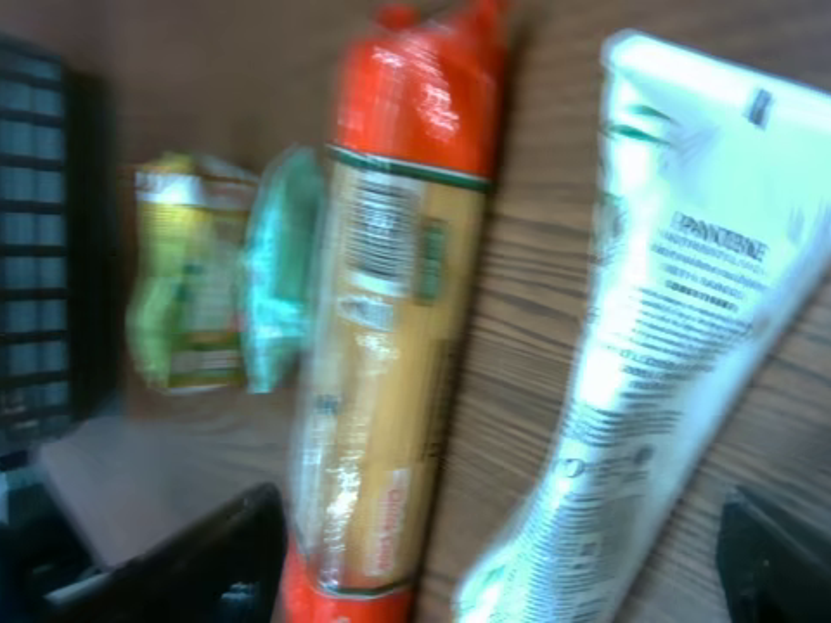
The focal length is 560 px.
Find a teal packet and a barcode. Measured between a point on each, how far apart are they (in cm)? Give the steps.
Teal packet: pixel (289, 206), depth ≈ 25.2 cm
Barcode: pixel (383, 224), depth ≈ 21.2 cm
Gap across the image ≈ 5.2 cm
Depth gap = 25.2 - 21.2 = 4.0 cm
Straight-line distance = √(gap across the image² + depth gap²) = √(5.2² + 4.0²) = 6.6 cm
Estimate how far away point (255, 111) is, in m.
0.349
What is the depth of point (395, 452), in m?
0.233
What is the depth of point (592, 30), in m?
0.198
